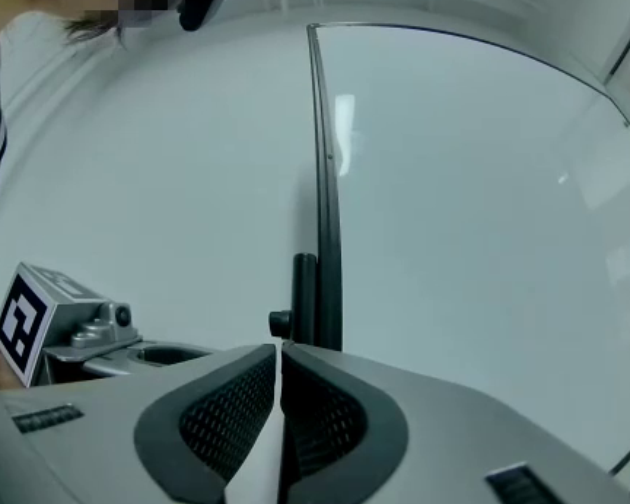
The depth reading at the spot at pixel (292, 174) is 54.5 cm.
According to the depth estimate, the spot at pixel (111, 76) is 85.5 cm from the camera.
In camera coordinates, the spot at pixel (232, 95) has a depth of 67.1 cm.
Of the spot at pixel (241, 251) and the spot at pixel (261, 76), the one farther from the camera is the spot at pixel (261, 76).
